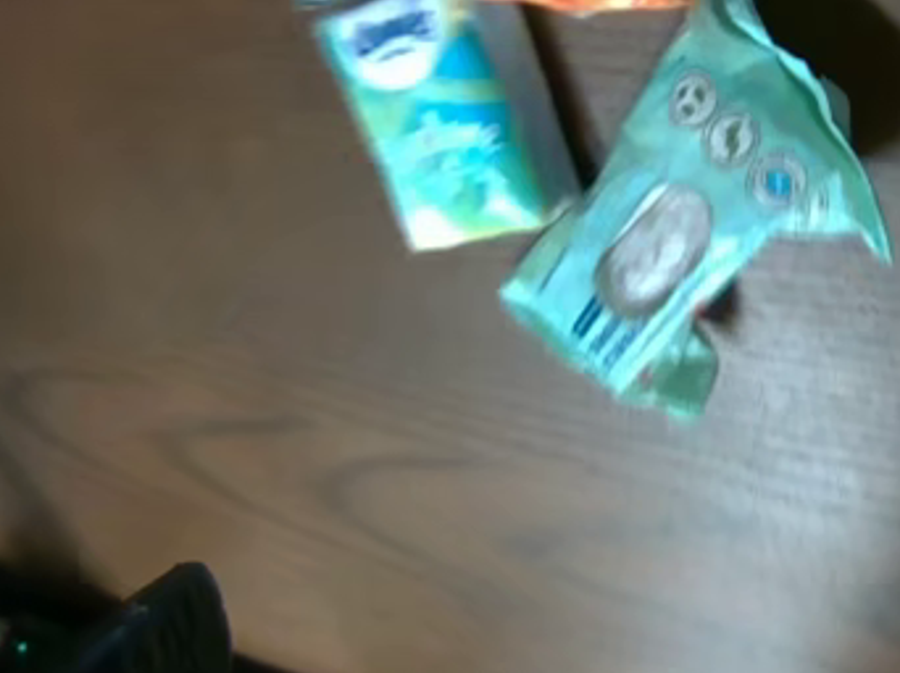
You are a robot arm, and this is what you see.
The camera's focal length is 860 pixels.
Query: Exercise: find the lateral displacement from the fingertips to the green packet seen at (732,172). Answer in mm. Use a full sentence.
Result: To line the gripper up with the green packet seen at (732,172), it needs to move 37 millimetres right.
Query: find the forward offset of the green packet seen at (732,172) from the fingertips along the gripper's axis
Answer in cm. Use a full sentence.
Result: In the gripper's forward direction, the gap from the tips to the green packet seen at (732,172) measures 12.7 centimetres.
